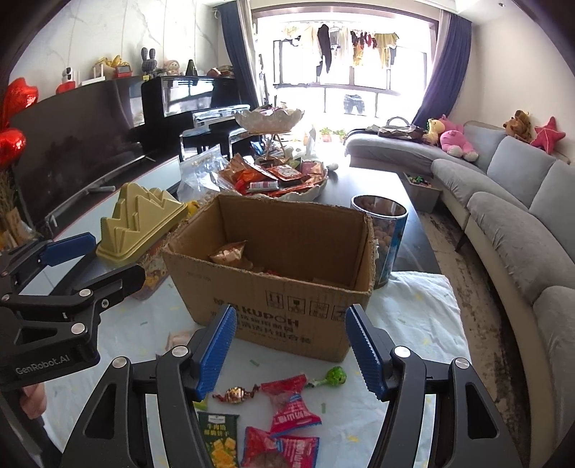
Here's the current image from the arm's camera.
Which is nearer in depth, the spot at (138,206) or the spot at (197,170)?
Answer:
spot at (138,206)
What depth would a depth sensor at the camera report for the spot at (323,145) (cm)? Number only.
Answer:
343.4
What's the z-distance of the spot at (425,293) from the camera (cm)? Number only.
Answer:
34.0
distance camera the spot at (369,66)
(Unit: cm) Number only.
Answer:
224.6
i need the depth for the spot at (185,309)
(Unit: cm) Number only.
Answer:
33.5
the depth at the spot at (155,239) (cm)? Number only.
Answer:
34.7
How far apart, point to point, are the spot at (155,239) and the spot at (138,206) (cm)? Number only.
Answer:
6.8
